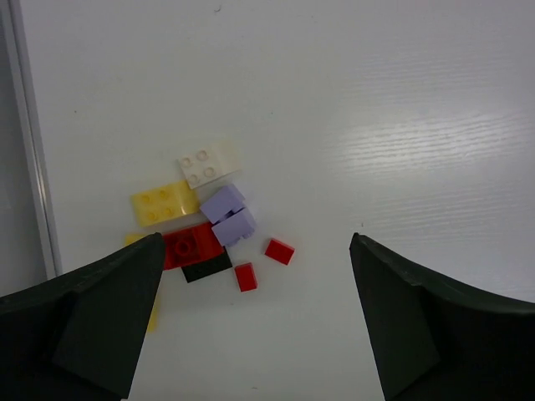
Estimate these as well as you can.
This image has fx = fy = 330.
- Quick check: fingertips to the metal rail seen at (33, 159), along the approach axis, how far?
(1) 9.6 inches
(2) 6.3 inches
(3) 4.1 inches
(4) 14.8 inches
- 2
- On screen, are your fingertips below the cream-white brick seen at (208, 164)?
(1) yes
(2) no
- 1
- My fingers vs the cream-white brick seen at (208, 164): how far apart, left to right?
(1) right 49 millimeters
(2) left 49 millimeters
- 2
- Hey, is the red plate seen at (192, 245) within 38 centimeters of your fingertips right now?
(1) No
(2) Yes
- 2
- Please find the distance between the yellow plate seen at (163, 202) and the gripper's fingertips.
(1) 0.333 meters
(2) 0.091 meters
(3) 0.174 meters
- 3
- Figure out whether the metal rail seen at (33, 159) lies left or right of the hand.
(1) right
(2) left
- 2
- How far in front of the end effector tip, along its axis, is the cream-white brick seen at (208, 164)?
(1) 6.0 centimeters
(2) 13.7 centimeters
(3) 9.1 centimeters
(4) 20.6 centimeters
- 2
